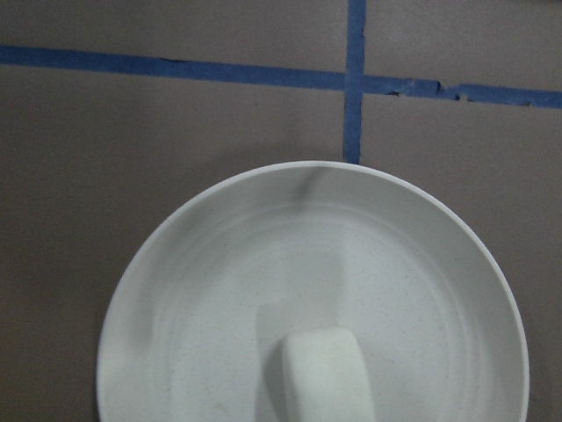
How far into the scene is the spot at (381,223), counting from the camera (cm)? Just the number.
=> 21.4
Camera-to-spot at (37,395) range (cm)? Just the number.
=> 20.6
I want to know how far the spot at (335,299) is from the camera. (Unit: cm) Just the number.
=> 21.4
Estimate the distance from the camera to the spot at (233,77). (Unit: cm) Just the number.
=> 21.9
